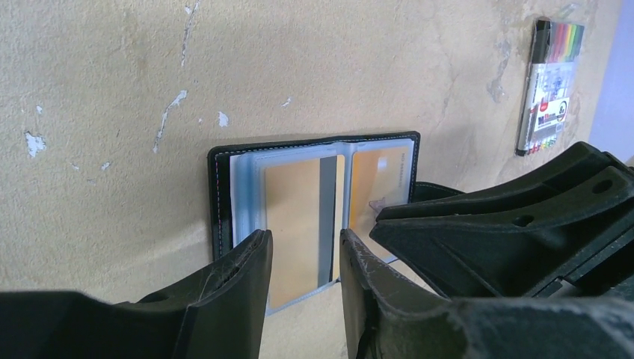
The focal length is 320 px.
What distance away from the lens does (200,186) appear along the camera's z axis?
156 mm

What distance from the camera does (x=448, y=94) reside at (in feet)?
0.86

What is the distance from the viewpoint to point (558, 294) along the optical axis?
15.1cm

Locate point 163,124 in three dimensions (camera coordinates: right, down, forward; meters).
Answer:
(-0.069, -0.025, 0.140)

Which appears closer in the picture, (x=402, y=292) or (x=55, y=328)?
(x=55, y=328)

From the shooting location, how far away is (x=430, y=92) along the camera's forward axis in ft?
0.81

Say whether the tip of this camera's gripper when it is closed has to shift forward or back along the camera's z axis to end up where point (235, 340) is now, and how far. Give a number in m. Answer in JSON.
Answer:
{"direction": "back", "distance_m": 0.066}

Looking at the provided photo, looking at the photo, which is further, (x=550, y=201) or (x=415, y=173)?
(x=415, y=173)

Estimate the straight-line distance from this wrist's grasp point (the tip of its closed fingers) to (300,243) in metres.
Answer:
0.05

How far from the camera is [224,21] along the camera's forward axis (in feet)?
0.48

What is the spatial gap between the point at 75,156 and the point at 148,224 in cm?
4.0

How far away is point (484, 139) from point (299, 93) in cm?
22.2

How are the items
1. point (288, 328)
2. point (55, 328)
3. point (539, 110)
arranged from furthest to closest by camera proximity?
1. point (539, 110)
2. point (288, 328)
3. point (55, 328)

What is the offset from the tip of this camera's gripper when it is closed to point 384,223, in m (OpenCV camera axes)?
(0.045, -0.001, 0.041)

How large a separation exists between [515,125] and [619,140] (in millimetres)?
323

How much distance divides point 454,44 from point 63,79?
0.25 meters

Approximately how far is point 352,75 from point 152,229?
0.459 ft

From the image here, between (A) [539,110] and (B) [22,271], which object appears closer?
(B) [22,271]

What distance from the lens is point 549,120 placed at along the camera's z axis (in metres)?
0.37

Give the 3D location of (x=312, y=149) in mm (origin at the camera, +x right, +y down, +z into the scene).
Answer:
(-6, -19, 183)

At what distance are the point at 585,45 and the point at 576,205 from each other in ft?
1.38

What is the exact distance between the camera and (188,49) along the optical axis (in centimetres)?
13.9

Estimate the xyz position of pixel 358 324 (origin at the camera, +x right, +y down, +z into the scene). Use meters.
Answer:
(0.009, 0.036, 0.082)

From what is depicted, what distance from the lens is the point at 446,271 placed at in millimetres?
180

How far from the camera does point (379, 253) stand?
0.795ft

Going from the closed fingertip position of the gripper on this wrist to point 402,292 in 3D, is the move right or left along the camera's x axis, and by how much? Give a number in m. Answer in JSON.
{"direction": "right", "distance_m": 0.027}

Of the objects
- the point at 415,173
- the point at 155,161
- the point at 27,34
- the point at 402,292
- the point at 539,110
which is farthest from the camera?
the point at 539,110
